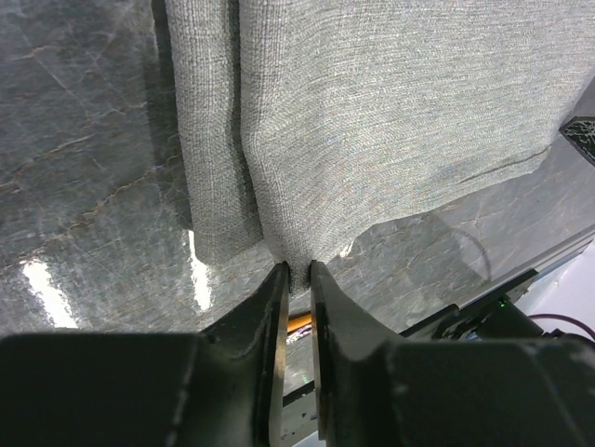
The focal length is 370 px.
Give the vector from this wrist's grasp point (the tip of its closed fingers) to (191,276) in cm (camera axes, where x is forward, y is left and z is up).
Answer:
(0.6, 4.6, -0.3)

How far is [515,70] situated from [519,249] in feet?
0.938

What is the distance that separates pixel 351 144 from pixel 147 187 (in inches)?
3.22

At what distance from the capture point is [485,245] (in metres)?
0.338

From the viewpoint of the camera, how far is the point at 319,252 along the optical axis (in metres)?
0.159

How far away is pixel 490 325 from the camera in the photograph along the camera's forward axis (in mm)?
456

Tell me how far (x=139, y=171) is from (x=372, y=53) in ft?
0.295

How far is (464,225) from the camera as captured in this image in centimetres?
28.1

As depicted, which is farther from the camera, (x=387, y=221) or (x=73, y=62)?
(x=387, y=221)

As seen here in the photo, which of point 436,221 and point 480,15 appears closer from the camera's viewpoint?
point 480,15

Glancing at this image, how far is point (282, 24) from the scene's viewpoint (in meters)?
0.099

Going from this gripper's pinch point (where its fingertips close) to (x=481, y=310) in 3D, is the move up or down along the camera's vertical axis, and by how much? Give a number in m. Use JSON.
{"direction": "down", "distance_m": 0.087}

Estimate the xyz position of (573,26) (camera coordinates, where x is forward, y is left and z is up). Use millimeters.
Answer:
(184, -138, 102)

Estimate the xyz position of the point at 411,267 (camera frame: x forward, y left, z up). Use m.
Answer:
(0.276, -0.082, -0.032)

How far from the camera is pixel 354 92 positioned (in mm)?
138

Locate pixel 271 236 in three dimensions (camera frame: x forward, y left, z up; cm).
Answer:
(14.3, 1.3, -0.4)

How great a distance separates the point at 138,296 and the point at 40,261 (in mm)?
40

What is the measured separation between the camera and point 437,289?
34.1 centimetres

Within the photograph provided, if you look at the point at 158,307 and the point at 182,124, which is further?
the point at 158,307

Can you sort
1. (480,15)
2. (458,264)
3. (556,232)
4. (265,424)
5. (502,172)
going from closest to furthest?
(265,424) < (480,15) < (502,172) < (458,264) < (556,232)

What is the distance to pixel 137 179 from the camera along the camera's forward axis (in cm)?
11.5

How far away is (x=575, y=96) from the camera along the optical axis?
8.94 inches

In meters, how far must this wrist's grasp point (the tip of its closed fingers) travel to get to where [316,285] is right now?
0.030

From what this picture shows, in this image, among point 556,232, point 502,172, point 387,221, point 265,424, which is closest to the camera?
point 265,424

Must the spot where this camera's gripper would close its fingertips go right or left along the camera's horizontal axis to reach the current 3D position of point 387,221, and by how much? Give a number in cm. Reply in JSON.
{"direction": "right", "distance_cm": 5.1}

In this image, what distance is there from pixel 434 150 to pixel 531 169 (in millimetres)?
122

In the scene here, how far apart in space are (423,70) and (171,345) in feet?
0.494
